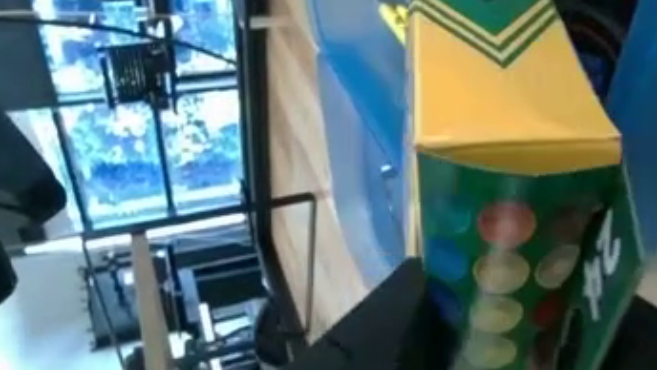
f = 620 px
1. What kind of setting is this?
Indoor room with a large window
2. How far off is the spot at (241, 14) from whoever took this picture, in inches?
24.4 inches from the camera.
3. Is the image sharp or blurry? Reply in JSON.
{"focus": "blurry"}
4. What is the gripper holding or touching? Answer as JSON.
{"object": "crayon box", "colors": ["yellow", "green"]}
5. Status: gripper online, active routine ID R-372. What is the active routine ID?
The active routine ID is R-372.
